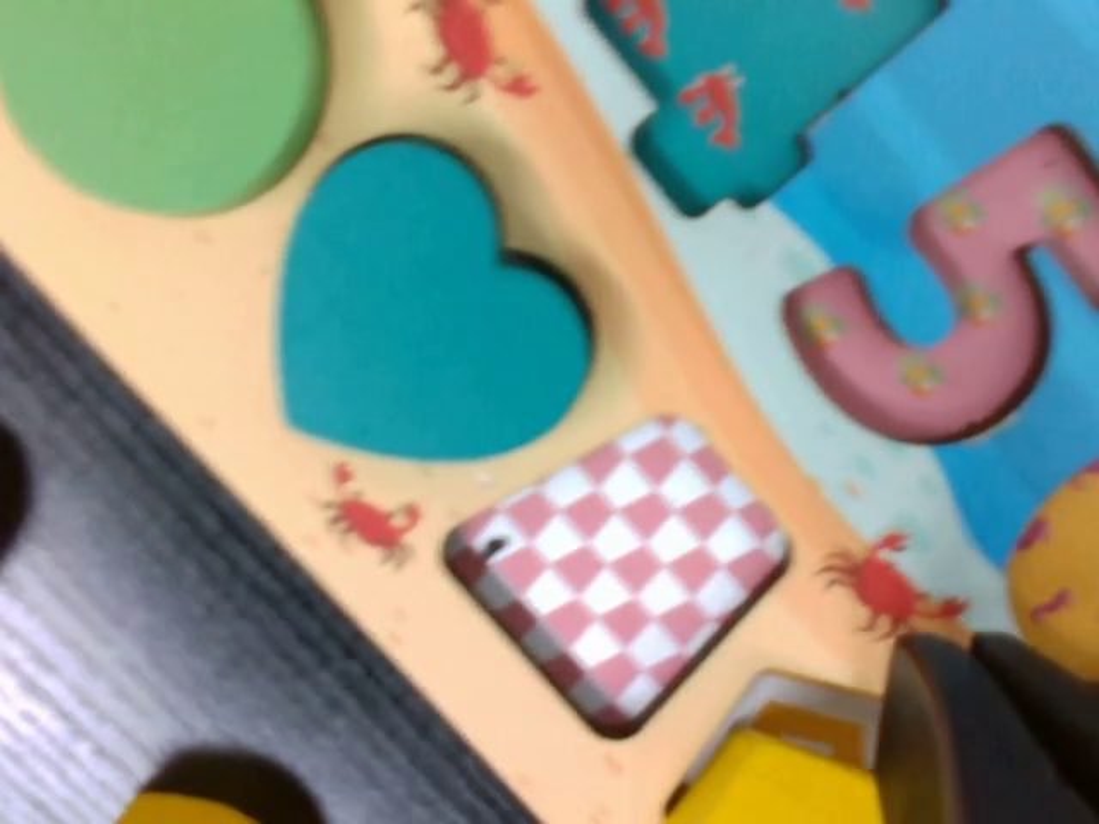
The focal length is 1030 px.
> Is the teal heart small enough across to fit a 2 centimeters opening? Answer yes or no.
No
